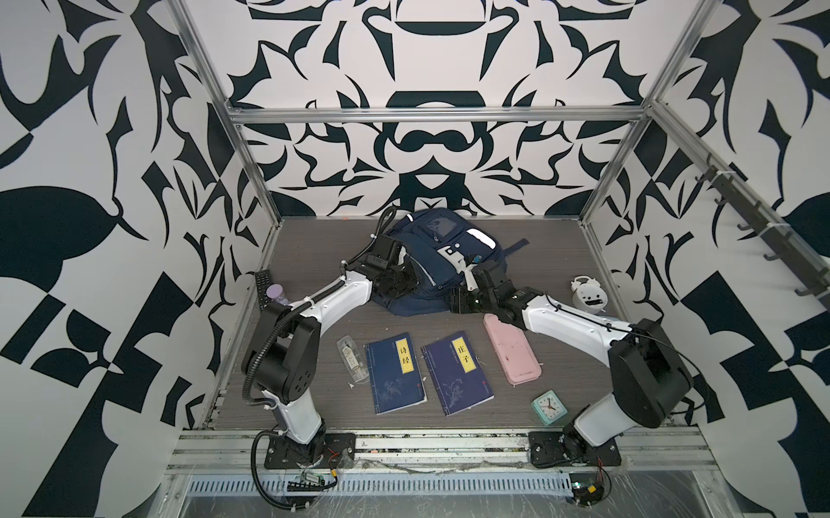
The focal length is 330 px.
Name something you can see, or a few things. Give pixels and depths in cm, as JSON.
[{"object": "aluminium frame rail", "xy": [201, 449], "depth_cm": 77.0}, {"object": "black remote control", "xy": [263, 277], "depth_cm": 104.0}, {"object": "clear plastic pen box", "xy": [357, 368], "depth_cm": 86.6}, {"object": "green square alarm clock", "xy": [548, 405], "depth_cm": 80.4}]
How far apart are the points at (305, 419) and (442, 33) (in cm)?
91.2
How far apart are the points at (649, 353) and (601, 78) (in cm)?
75.8
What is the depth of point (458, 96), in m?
0.938
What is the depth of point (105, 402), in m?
0.585
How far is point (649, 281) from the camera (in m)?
0.957
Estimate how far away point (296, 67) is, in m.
0.866
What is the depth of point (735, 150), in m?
0.705
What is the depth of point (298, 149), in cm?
105.7
